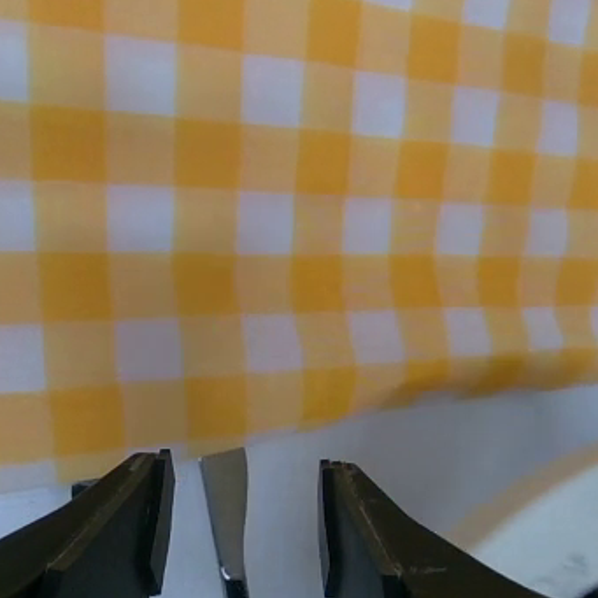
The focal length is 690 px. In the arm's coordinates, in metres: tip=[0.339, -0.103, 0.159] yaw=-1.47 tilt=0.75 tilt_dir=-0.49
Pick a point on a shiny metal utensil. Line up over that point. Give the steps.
Shiny metal utensil: at (223, 469)
Spot straight below the gripper: (97, 354)
Gap right in the image ≈ 0.058 m
Gap up in the image ≈ -0.063 m
Image right, in the arm's axes = (cos(yaw), sin(yaw)) = (cos(-1.47), sin(-1.47)) = (0.101, -0.995)
Image up, in the arm's axes = (-sin(yaw), cos(yaw)) = (0.995, 0.101)
Move = gap right × image right + gap up × image up = 0.058 × (0.101, -0.995) + (-0.063) × (0.995, 0.101) = (-0.057, -0.064) m
Goal = tip + move = (0.339, -0.103) + (-0.057, -0.064) = (0.282, -0.167) m
Length of the move = √((-0.057)² + (-0.064)²) = 0.086 m
Already lined up (within 0.02 m)? 0.086 ≥ 0.02, so no
